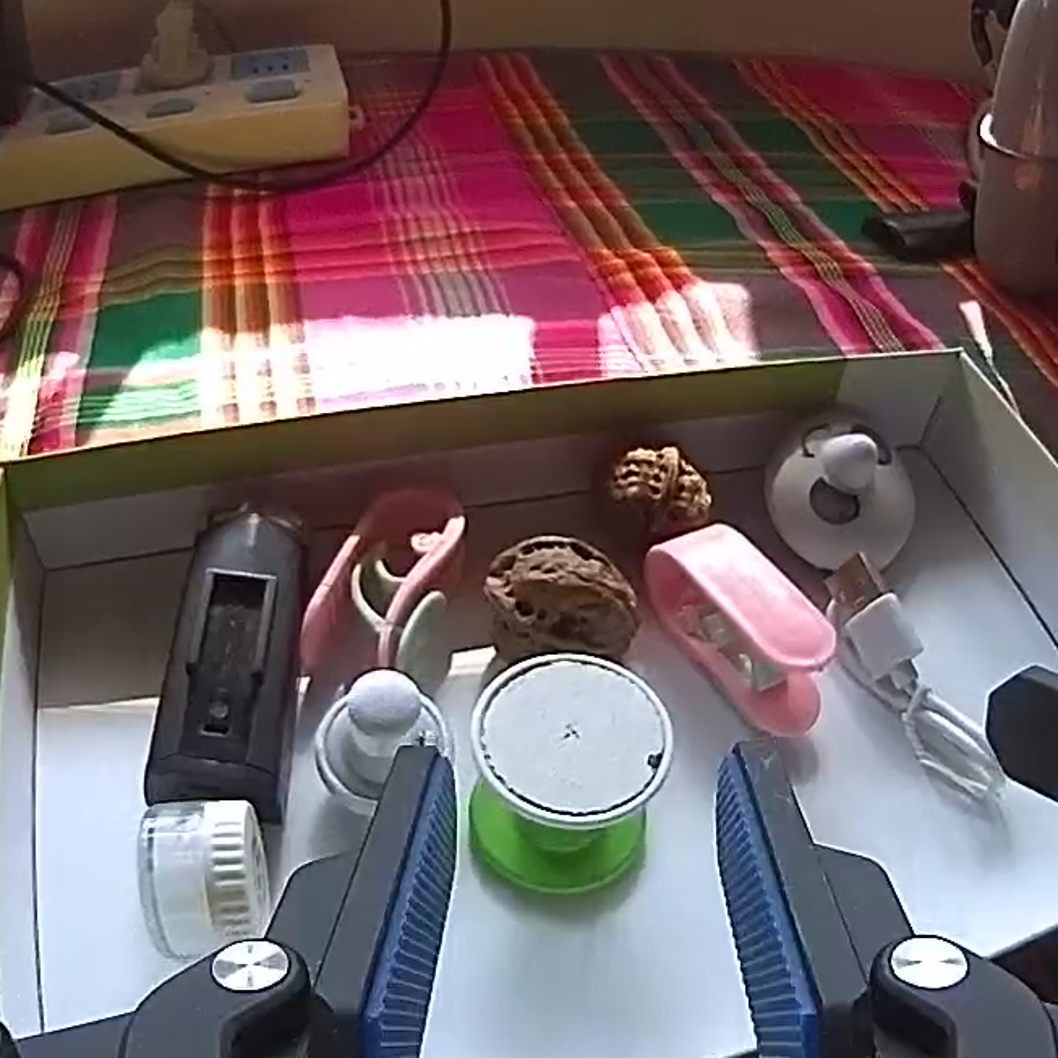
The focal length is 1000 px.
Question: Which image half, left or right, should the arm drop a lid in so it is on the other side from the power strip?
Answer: Right.

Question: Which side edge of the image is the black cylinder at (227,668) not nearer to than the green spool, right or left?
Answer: Right.

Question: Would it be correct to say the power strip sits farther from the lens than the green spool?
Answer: Yes.

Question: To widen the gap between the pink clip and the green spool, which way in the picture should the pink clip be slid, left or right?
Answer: Right.

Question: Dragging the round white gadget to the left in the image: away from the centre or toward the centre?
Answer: Toward the centre.

